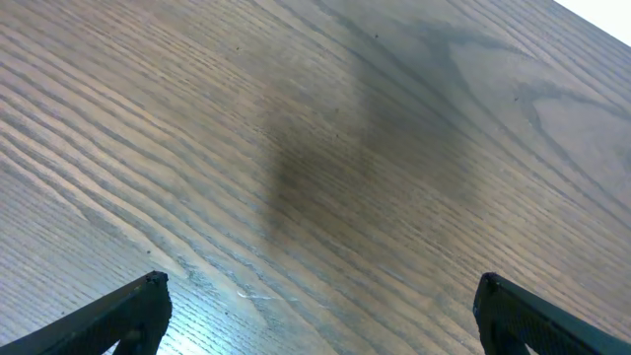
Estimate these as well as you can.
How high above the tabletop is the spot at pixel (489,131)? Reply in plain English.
Its height is 0.000 m.

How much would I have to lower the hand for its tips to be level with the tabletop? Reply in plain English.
I'd estimate 0.125 m.

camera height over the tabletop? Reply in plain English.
The camera is at 0.224 m.

